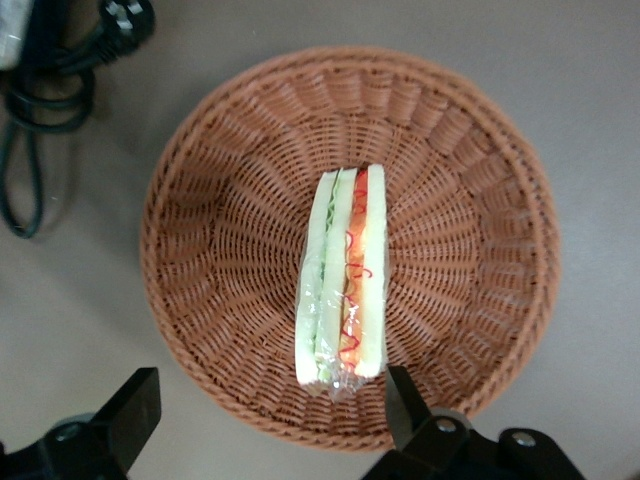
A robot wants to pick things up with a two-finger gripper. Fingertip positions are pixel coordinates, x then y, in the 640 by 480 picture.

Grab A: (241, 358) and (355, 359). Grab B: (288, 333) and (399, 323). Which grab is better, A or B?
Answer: B

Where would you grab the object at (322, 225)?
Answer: [[281, 300], [401, 300]]

